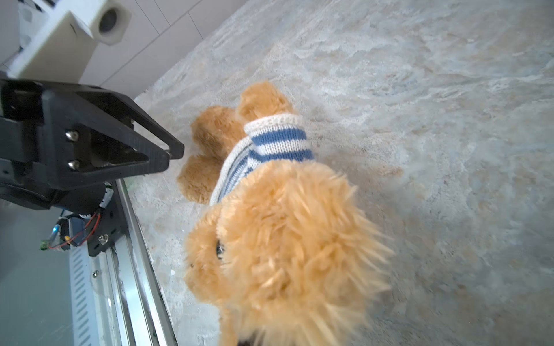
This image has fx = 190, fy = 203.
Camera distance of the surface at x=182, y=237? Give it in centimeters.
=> Its depth is about 29.2 centimeters.
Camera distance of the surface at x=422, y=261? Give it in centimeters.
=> Its depth is about 18.9 centimeters.
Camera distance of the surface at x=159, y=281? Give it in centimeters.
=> Its depth is about 27.5 centimeters.
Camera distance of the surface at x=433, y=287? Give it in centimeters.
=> Its depth is about 17.9 centimeters.
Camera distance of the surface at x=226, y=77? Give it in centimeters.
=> Its depth is about 41.8 centimeters.
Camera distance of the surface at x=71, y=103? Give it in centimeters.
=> Its depth is about 12.9 centimeters.
